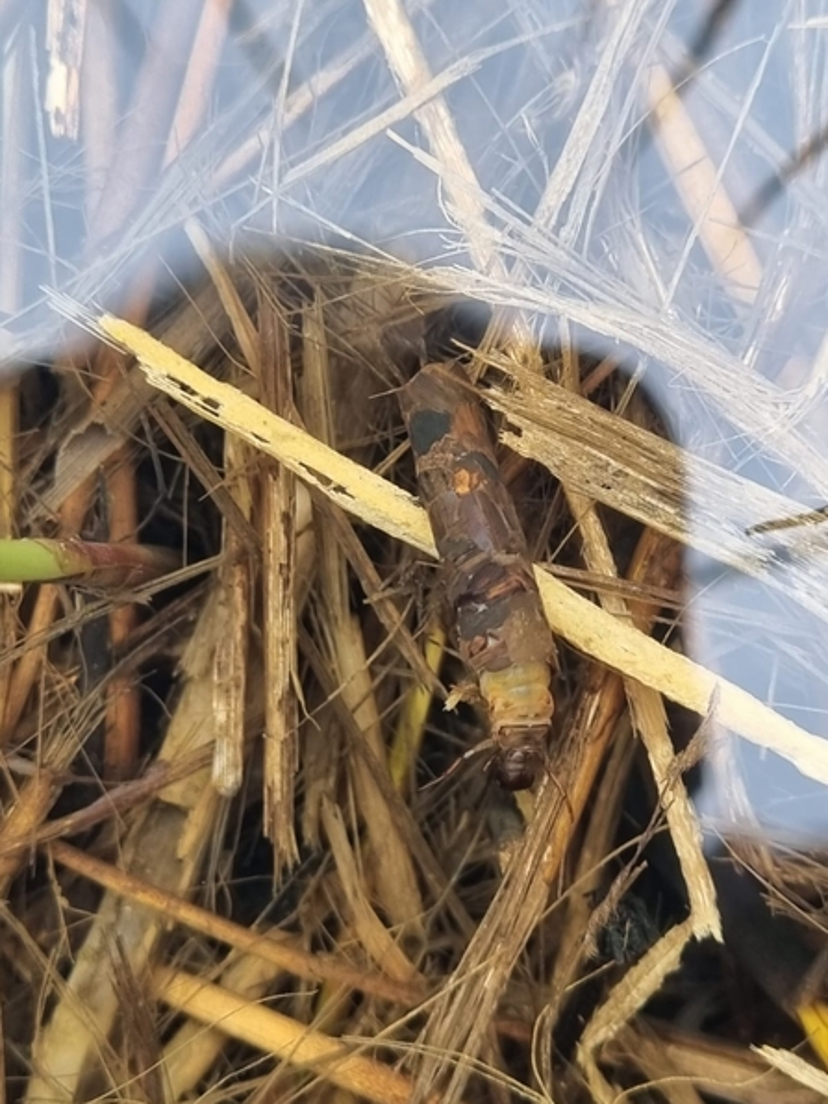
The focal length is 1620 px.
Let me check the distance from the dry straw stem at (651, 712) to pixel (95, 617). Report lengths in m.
Approx. 0.047 m.

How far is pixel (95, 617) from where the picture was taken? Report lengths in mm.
Approx. 138 mm.

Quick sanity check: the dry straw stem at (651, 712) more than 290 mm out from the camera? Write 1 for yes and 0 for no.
0

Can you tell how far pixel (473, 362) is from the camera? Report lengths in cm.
Approx. 12.9 cm.

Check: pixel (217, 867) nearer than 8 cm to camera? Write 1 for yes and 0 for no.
0

